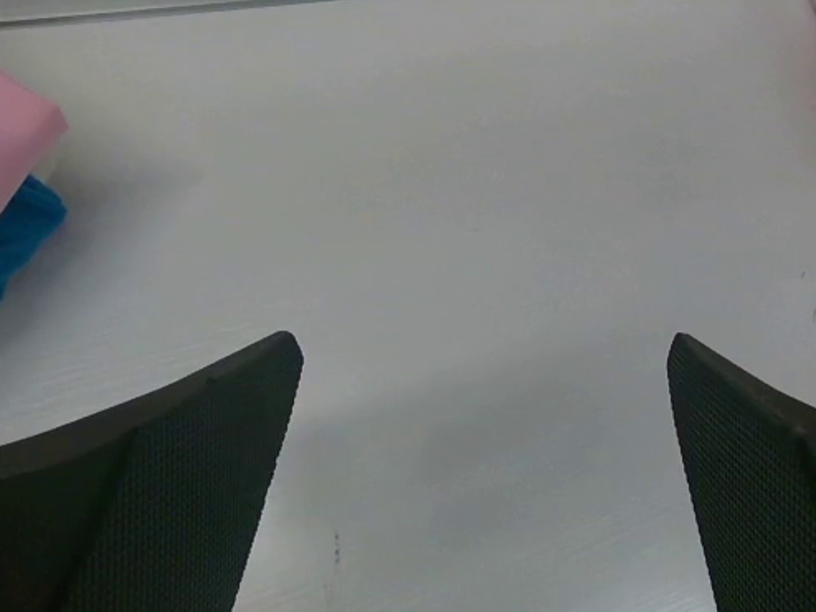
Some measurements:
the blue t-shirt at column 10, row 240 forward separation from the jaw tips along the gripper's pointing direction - 6 in
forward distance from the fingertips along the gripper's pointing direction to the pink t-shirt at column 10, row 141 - 6 in
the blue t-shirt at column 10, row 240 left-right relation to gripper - left
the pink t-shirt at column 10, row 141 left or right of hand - left
